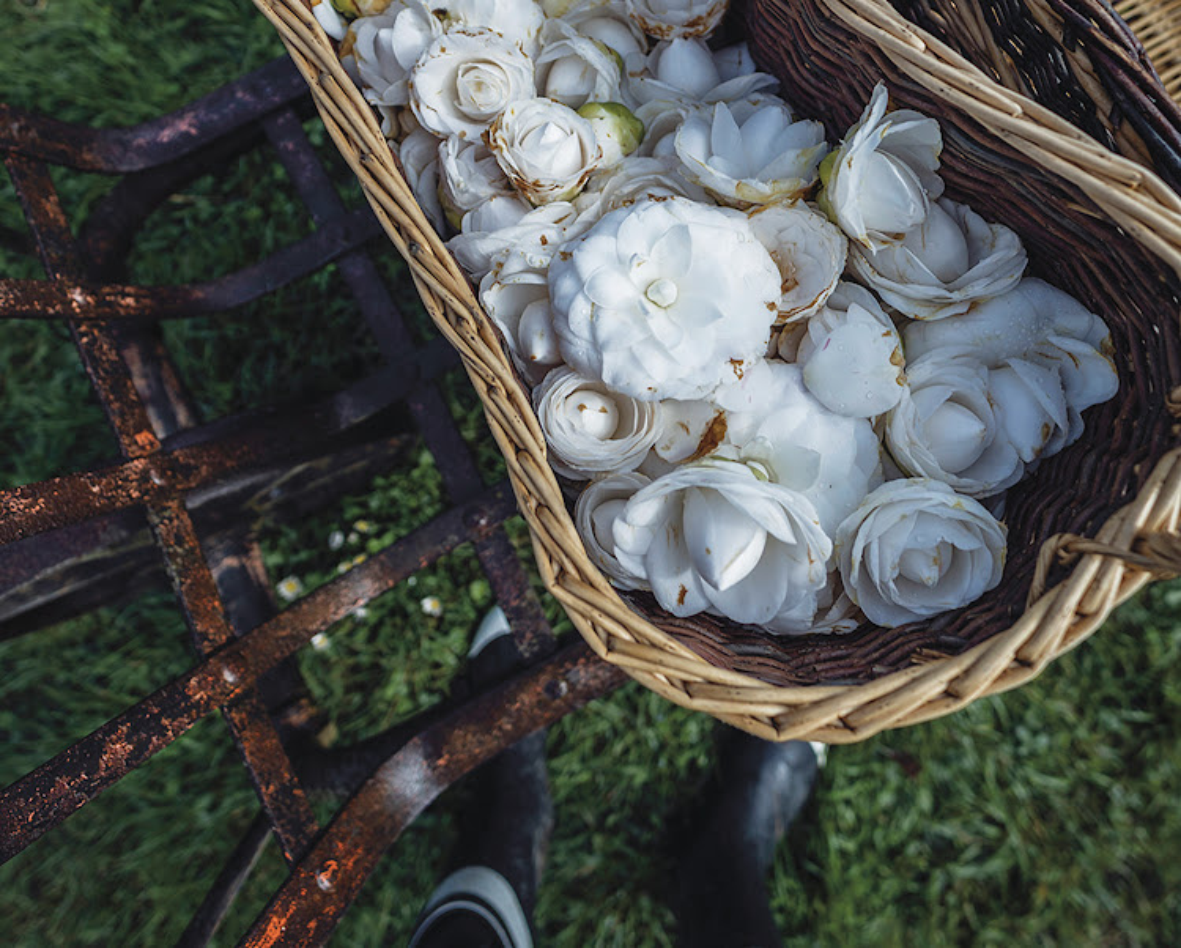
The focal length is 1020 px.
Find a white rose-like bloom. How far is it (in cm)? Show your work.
Pixel: (665, 298)
Edges: (555, 314), (778, 284)
Size in pixels = √((778 - 555)² + (314 - 284)²) = 225 px
True size ≈ 9.5 cm
Depth = focal length · true size / size in pixels = 1020 · 9.5 / 225 = 43.1 cm
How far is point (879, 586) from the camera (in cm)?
44.2
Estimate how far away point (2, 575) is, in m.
0.548
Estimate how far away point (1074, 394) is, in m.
0.455
